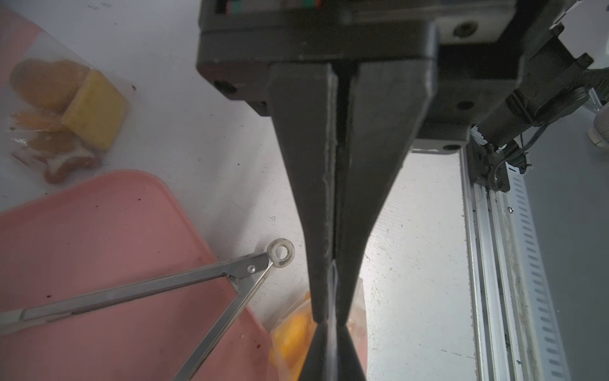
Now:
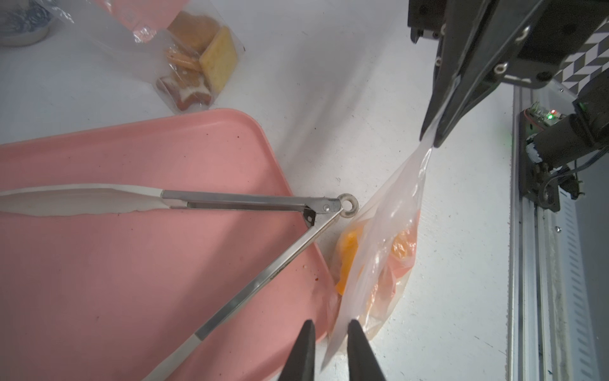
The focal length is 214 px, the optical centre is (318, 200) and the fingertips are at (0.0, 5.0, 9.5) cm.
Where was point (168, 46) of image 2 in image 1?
[15, 110]
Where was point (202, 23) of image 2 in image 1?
[59, 72]
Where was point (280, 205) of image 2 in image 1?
[194, 281]
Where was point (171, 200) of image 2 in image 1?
[39, 318]
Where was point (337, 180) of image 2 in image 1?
[271, 219]
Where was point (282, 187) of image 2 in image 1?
[202, 251]
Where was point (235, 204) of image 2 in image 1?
[135, 296]
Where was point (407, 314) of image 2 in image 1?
[368, 350]
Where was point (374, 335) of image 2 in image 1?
out of view
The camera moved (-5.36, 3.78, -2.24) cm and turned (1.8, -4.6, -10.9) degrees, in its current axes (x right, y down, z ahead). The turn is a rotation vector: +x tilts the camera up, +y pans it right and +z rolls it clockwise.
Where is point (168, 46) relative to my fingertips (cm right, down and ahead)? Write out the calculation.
In image 1: (15, 110)
Lens distortion: small
Without the rotation = (15, 110) rotated by (-1.8, 4.6, 10.9) degrees = (84, 78)
Shift in x = 84 − 168 = -84 px
Pixels from centre = 84 − 318 = -234 px
Depth = (focal length × move right − pixels from centre × move ahead) / shift = (214 × (-5.36) − (-234) × (-2.24)) / (-84) = (-1147.04 − 524.16) / (-84) = -1671.2 / (-84) = 19.9 cm
Right of the camera ≈ -14.1 cm
Down from the camera ≈ -13.5 cm
Offset = (right, down, depth) − fingertips = (-14.1, -13.5, 19.9) − (0.0, 5.0, 9.5) = (-14.1, -18.5, 10.4) cm
If I closed now, would that point be between the fingertips? no
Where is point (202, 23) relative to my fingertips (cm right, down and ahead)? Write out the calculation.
In image 1: (59, 72)
Lens distortion: small
Without the rotation = (59, 72) rotated by (-1.8, 4.6, 10.9) degrees = (126, 51)
Shift in x = 126 − 202 = -76 px
Pixels from centre = 126 − 318 = -192 px
Depth = (focal length × move right − pixels from centre × move ahead) / shift = (214 × (-5.36) − (-192) × (-2.24)) / (-76) = (-1147.04 − 430.08) / (-76) = -1577.12 / (-76) = 20.8 cm
Right of the camera ≈ -11.4 cm
Down from the camera ≈ -16.2 cm
Offset = (right, down, depth) − fingertips = (-11.4, -16.2, 20.8) − (0.0, 5.0, 9.5) = (-11.4, -21.2, 11.3) cm
If I closed now, would that point be between the fingertips? no
